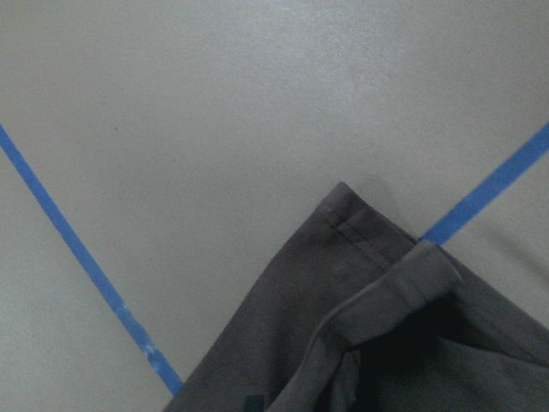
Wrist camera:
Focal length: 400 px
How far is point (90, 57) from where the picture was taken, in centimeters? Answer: 28.2
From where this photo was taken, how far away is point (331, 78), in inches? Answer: 9.0
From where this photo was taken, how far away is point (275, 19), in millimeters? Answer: 243
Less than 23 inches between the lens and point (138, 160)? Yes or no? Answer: Yes.
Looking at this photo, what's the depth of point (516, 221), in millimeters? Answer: 193
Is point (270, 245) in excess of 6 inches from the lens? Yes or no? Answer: Yes.
